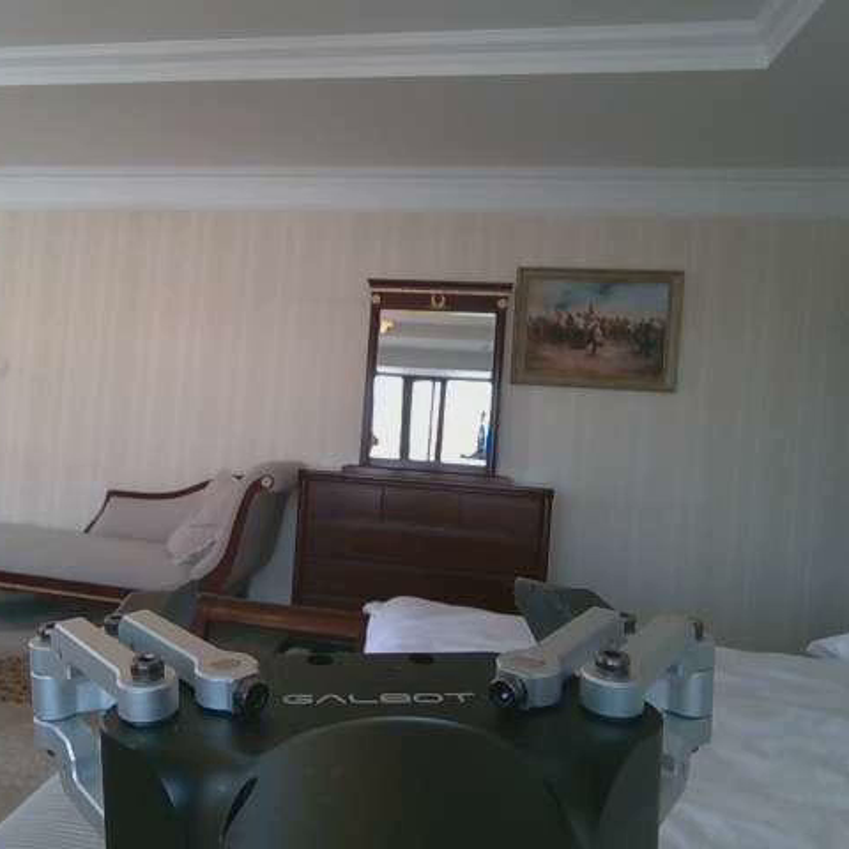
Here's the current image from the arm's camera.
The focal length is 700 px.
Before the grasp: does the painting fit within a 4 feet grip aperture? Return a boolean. true
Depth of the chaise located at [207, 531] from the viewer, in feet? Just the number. 10.9
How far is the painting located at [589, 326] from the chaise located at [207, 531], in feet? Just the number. 7.1
